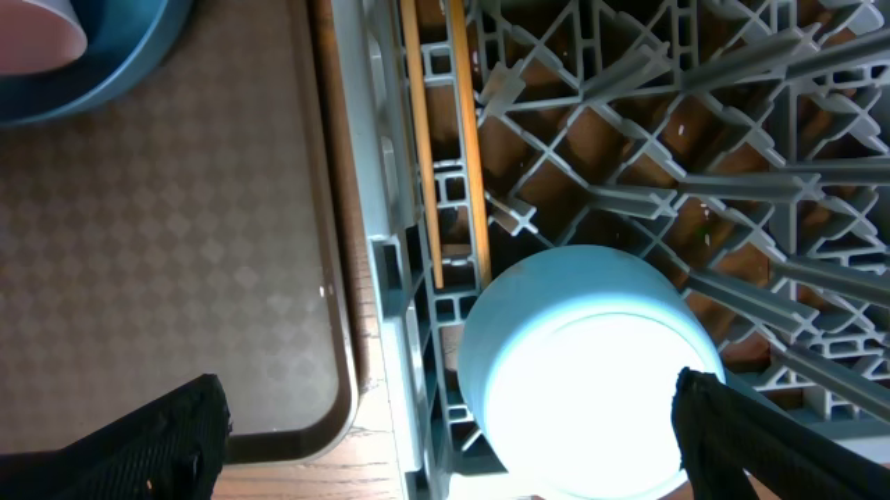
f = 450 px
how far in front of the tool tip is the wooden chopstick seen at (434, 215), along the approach 154 mm
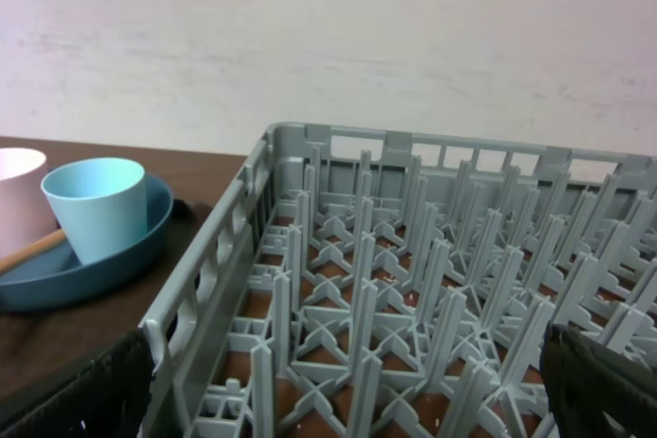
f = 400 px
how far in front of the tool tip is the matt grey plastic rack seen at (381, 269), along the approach 254 mm
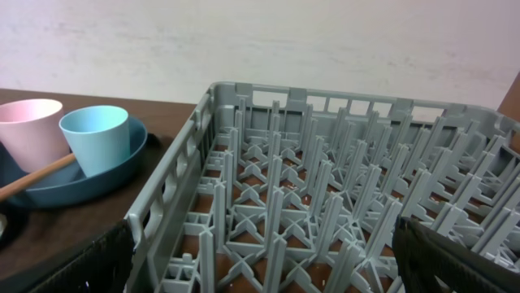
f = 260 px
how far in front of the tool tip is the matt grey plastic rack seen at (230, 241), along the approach 138 mm
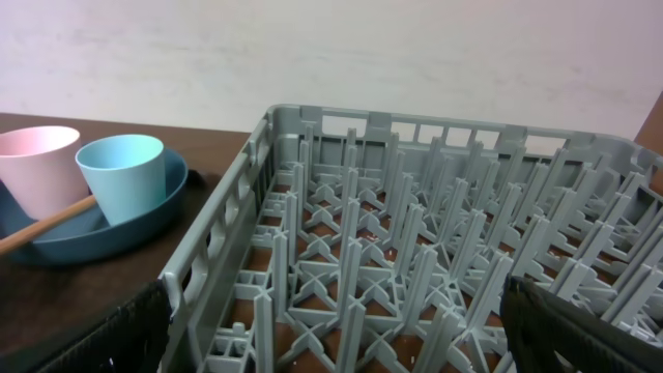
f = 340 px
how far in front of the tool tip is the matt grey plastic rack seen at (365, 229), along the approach 254 mm
